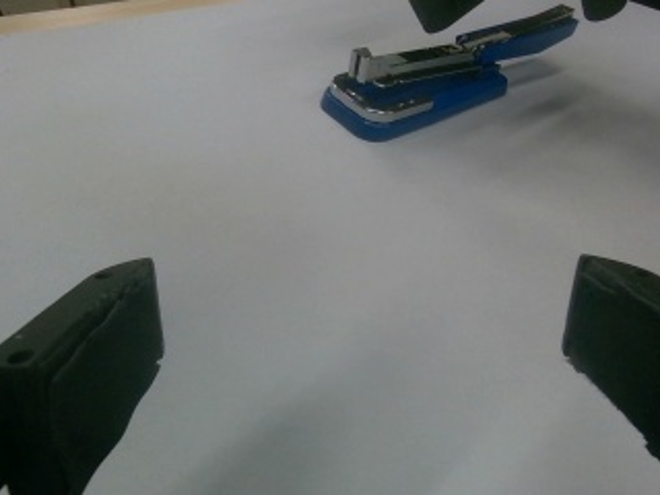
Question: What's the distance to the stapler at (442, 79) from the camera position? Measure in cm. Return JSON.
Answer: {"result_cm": 28.6}

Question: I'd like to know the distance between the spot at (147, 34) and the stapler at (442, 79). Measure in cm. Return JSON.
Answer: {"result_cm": 22.0}

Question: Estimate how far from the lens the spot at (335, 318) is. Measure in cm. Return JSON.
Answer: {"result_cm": 17.4}

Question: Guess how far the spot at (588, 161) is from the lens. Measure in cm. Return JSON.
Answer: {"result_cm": 27.2}

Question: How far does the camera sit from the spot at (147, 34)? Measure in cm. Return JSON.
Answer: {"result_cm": 33.0}

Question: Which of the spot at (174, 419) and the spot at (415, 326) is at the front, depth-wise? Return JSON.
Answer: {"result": "spot at (174, 419)"}

